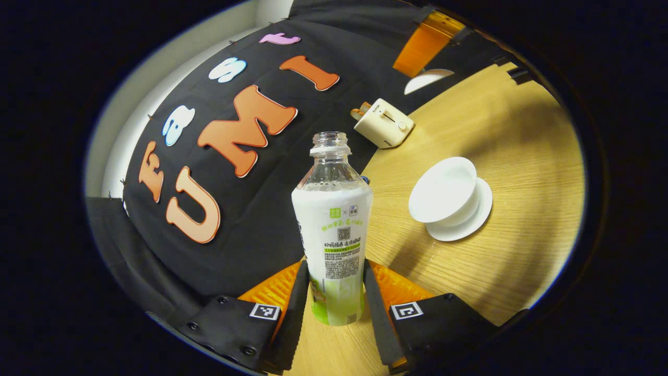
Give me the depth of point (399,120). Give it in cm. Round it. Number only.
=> 43
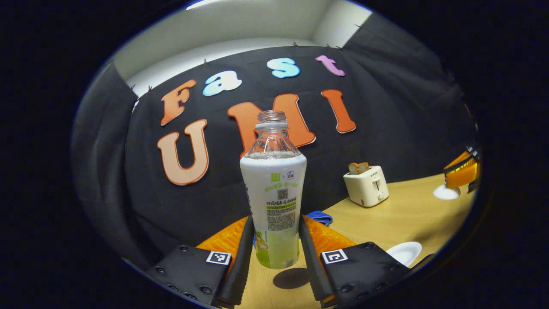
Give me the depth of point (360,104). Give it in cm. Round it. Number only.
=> 58
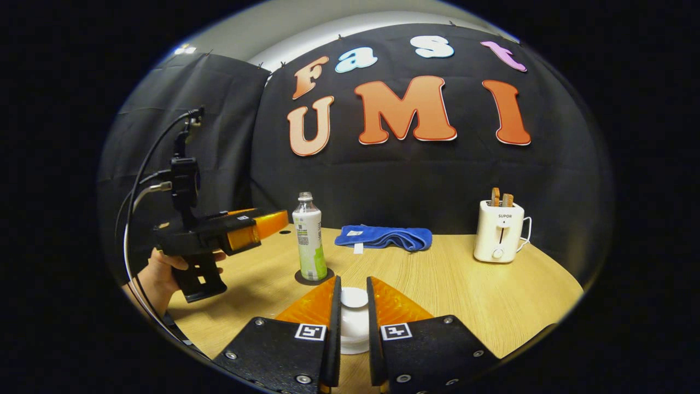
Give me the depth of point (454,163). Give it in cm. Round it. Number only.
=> 48
